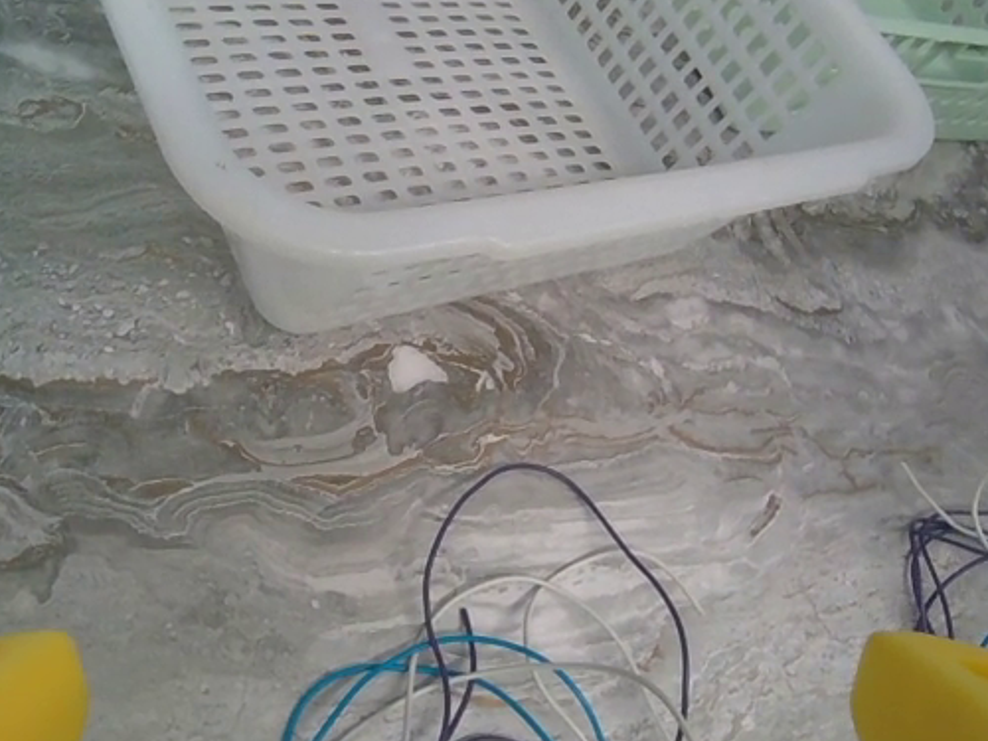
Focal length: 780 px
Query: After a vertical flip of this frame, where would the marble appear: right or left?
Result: left
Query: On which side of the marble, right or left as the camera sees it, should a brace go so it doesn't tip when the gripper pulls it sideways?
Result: right
